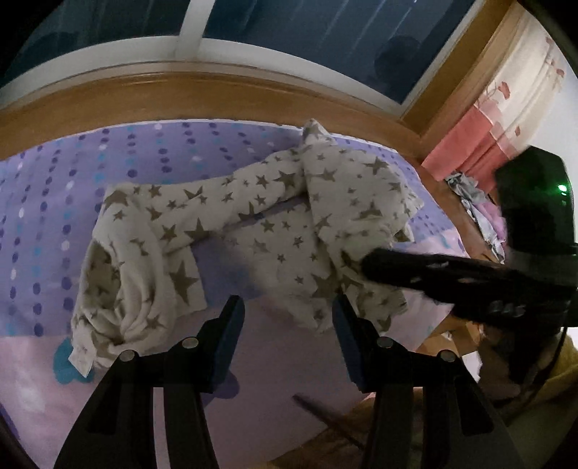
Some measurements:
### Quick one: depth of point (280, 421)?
0.129 m

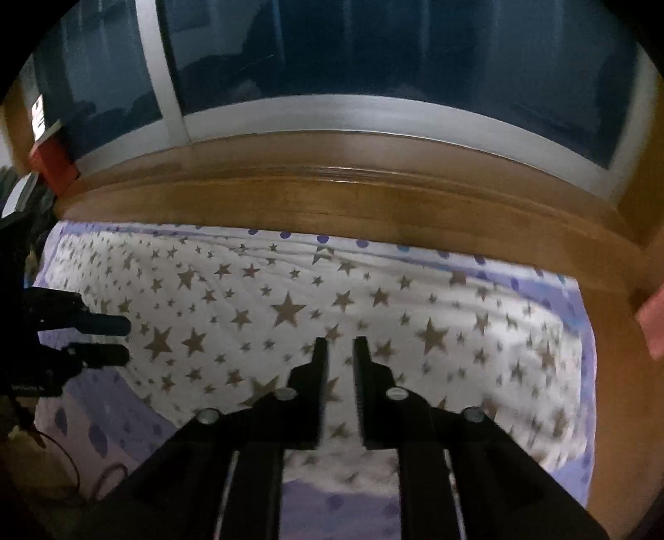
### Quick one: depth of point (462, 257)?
0.234 m

